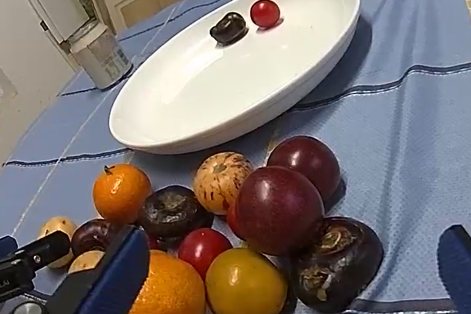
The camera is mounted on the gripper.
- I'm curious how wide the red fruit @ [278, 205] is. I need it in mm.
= 39
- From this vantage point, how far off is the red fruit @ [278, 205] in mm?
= 171
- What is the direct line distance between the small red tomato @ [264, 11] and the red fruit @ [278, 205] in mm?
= 283
